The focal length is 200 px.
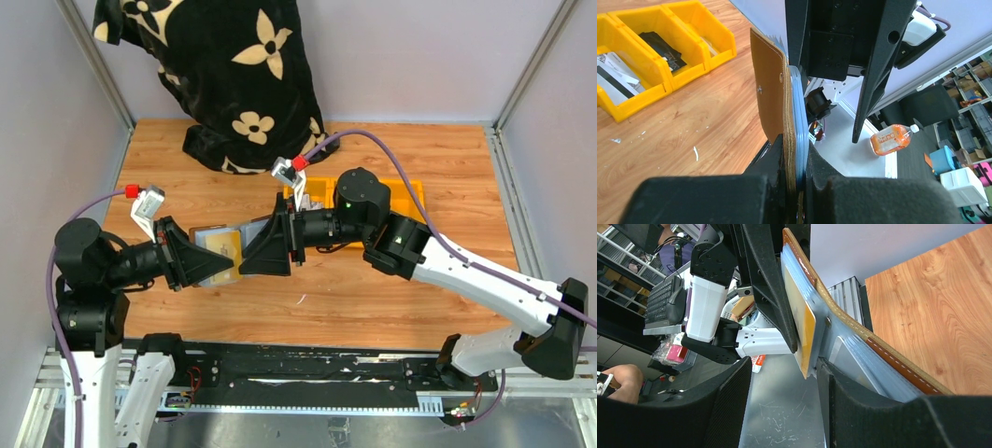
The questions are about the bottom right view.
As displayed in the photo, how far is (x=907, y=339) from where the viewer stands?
0.467m

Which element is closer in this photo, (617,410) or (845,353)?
(617,410)

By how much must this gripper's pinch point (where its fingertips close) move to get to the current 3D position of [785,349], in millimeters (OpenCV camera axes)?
(-11, 13, 299)

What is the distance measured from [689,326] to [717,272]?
156 millimetres

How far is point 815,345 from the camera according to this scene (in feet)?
0.430

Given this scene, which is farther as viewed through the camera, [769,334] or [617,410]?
[769,334]

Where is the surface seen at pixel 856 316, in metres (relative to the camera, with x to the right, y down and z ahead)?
(0.192, -0.053, 0.600)

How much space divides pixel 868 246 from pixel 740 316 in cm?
59.8

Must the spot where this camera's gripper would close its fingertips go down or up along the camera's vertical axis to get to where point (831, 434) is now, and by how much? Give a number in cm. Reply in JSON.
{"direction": "down", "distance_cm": 2.6}

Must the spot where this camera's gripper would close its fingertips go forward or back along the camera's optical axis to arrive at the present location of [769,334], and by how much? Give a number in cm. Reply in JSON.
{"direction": "forward", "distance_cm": 30.4}

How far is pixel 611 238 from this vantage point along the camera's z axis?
10.790ft

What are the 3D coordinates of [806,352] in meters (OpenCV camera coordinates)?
(0.010, 0.012, 0.144)

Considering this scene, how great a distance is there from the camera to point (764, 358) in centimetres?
76.4

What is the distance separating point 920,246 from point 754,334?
1.754ft

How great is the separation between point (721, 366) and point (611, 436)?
9.158ft

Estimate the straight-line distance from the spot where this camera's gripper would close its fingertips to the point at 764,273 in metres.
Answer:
0.069

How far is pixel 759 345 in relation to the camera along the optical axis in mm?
442

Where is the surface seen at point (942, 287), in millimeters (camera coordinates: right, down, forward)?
(359, -113, 476)

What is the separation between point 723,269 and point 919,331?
43.8 cm

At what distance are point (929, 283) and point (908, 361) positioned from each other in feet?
1.733

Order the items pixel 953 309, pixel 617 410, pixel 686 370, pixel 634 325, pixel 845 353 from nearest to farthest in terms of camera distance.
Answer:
1. pixel 617 410
2. pixel 845 353
3. pixel 953 309
4. pixel 686 370
5. pixel 634 325

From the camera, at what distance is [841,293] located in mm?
687

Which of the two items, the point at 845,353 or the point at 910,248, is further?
the point at 910,248

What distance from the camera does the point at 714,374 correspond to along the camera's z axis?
8.756 feet

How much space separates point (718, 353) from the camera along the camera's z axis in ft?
1.449

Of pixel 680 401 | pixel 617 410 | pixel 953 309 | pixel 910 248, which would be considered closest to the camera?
pixel 617 410

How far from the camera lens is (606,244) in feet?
10.751
